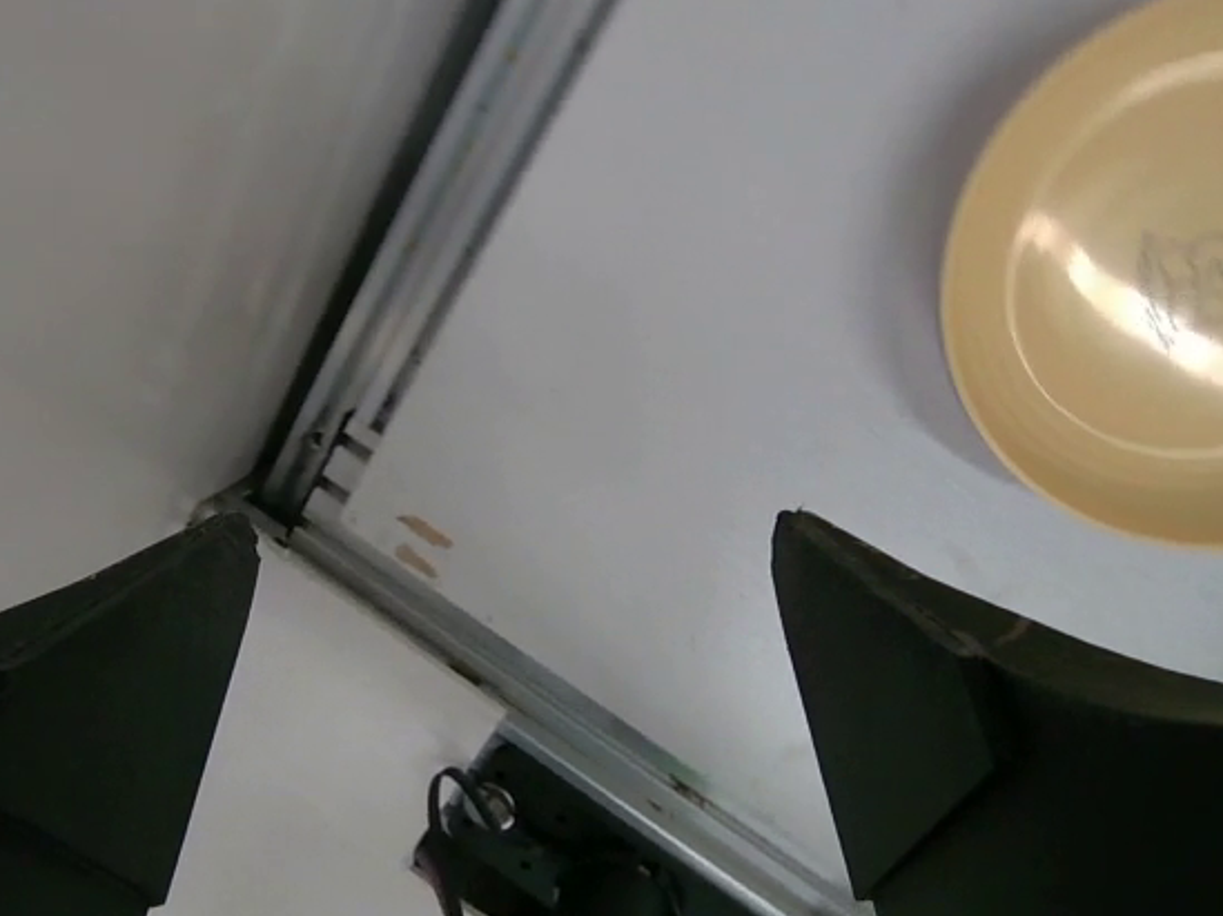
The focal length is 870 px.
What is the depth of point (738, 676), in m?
0.429
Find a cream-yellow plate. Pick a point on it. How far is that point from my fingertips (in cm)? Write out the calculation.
Where the fingertips would meet: pixel (506, 529), depth ~ 14.9 cm
Cream-yellow plate: pixel (1097, 259), depth ~ 32.5 cm
Forward = object depth - fingertip depth = 32.5 - 14.9 = 17.6 cm
Right of the fingertips ~ 21.5 cm
Down from the fingertips ~ -8.2 cm
Straight-line distance = sqrt(forward**2 + right**2 + down**2) = sqrt(17.6**2 + 21.5**2 + (-8.2)**2) = 29.0 cm
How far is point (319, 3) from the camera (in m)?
0.341
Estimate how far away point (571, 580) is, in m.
0.442
